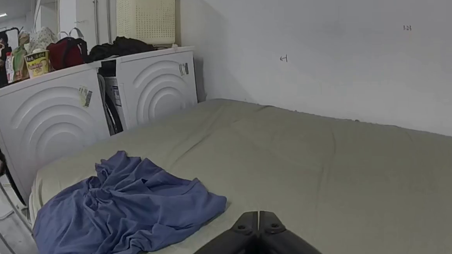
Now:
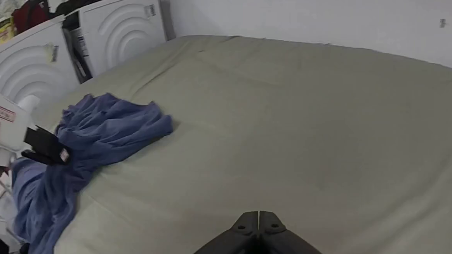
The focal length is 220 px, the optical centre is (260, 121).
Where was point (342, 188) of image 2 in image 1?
out of view
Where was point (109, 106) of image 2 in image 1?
[149, 175]
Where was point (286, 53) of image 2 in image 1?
[320, 132]
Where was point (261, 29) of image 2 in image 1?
[292, 100]
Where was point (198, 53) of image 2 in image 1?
[233, 123]
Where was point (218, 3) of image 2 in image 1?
[251, 70]
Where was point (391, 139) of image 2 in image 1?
[422, 227]
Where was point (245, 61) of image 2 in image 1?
[282, 139]
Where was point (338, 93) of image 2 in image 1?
[373, 180]
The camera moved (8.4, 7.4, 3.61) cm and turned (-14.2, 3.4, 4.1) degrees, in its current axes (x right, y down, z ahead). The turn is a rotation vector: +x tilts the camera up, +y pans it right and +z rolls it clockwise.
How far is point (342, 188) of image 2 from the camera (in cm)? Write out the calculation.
In image 1: out of view, so can't triangulate
Depth by eye ≈ 30.7 cm
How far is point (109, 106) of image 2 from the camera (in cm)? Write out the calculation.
In image 1: (149, 175)
Lens distortion: too large to triangulate
Depth by eye ≈ 53.7 cm
